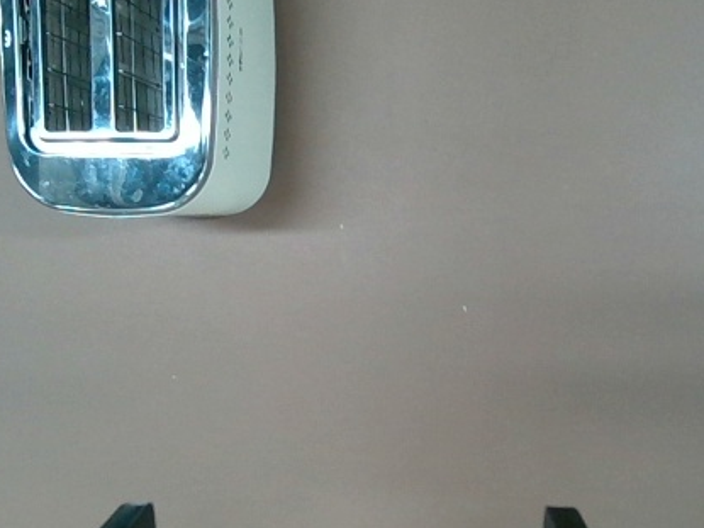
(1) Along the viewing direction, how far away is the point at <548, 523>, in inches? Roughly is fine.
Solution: 6 in
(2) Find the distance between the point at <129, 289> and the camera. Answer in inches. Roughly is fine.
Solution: 26 in
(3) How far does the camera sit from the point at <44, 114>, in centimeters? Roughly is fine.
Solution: 50 cm
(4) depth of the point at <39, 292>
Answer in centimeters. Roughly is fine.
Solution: 68 cm
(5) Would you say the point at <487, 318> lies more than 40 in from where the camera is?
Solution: No
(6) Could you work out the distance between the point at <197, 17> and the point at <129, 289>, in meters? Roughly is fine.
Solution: 0.30 m
